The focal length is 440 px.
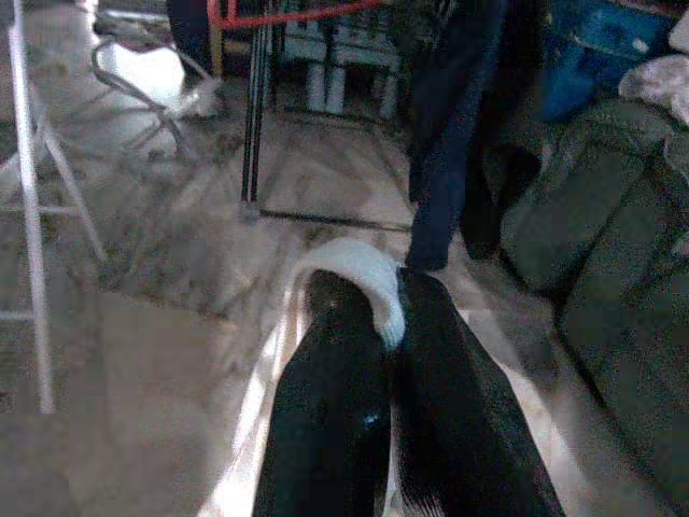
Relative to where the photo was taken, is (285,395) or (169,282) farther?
(169,282)

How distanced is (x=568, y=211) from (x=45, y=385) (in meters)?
1.107

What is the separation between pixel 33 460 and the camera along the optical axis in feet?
2.246

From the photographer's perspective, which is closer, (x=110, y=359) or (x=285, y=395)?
(x=285, y=395)

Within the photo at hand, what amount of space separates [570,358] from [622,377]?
0.494 feet

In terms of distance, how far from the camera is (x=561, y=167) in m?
1.004

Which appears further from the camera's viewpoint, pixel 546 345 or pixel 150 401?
pixel 546 345

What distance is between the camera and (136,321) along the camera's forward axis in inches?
35.51

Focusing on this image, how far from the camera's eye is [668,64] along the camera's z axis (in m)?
0.913

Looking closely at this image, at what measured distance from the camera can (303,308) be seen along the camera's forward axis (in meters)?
0.086

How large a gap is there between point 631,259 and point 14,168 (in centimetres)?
110.6

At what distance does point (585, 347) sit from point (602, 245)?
0.236 metres

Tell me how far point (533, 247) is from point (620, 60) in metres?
0.460

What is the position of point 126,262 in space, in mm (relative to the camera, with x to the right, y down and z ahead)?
(-522, 12, 1015)

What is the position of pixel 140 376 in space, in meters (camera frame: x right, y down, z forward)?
(-0.395, 0.224, 0.818)

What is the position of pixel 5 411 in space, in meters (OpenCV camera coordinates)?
(-0.581, 0.260, 0.732)

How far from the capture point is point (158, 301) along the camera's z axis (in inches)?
37.30

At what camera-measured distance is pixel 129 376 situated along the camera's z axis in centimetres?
81.5

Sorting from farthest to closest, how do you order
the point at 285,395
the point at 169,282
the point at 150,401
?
the point at 169,282
the point at 150,401
the point at 285,395

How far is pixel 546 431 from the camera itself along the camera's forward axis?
868 millimetres

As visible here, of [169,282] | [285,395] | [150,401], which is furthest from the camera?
[169,282]

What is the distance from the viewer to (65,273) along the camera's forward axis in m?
0.960

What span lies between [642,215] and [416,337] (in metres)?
0.974
